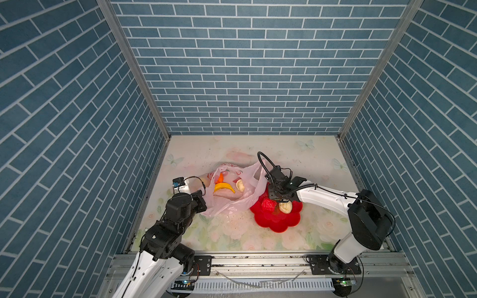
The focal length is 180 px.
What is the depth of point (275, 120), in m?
1.178
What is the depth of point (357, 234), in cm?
48.0
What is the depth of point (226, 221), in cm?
87.4
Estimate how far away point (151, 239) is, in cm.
49.2
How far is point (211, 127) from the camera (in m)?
1.227
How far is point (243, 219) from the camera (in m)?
0.883
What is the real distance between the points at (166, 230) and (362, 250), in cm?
57.1
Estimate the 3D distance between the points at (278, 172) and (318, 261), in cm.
41.6
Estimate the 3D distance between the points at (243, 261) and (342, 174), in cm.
71.3
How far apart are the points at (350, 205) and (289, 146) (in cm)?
73.2
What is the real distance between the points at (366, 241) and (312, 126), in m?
0.860
